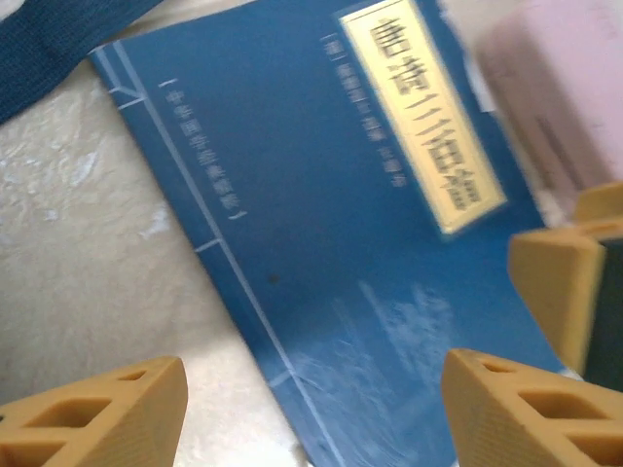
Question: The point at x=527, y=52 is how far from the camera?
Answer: The point at x=527, y=52 is at a depth of 17cm.

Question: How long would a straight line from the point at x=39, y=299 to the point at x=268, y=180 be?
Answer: The direct distance between the point at x=39, y=299 and the point at x=268, y=180 works out to 8cm.

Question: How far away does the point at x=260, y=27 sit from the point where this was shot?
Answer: Looking through the camera, the point at x=260, y=27 is about 13cm away.

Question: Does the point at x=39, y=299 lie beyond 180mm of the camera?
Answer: No.

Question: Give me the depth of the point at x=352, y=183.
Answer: The distance from the camera to the point at x=352, y=183 is 14cm.

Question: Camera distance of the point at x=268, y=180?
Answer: The depth of the point at x=268, y=180 is 13cm.

